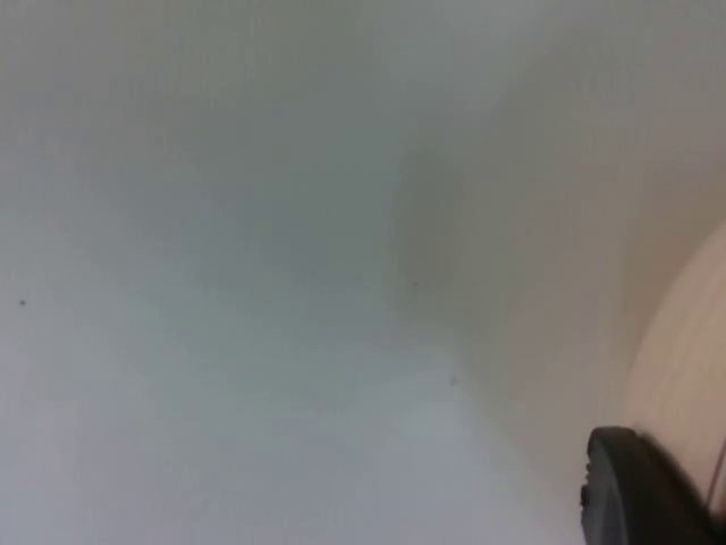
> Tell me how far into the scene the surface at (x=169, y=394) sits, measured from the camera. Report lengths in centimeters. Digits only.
15.8
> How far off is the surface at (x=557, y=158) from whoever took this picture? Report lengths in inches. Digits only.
5.9
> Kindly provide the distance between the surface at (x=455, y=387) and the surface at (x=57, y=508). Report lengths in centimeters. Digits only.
9.7
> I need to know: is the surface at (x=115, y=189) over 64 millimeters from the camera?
Yes.
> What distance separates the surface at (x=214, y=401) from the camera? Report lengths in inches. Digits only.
6.3
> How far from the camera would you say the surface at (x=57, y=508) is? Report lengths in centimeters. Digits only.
16.3
